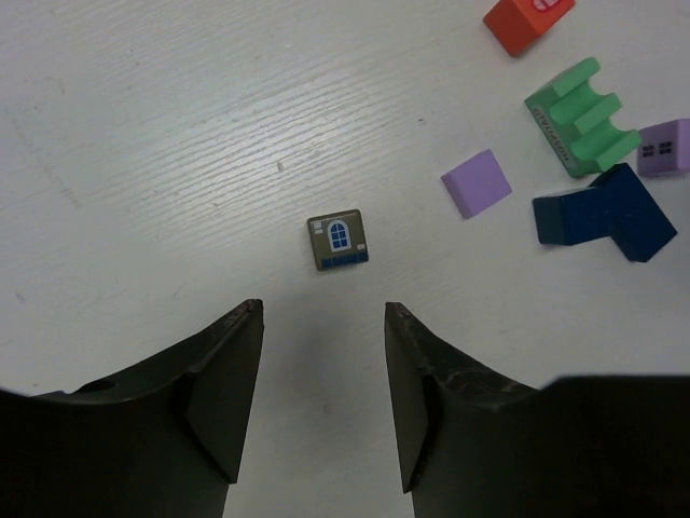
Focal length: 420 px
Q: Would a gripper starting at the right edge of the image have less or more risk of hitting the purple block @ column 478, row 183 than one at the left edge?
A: more
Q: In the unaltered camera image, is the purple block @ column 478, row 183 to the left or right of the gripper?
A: right
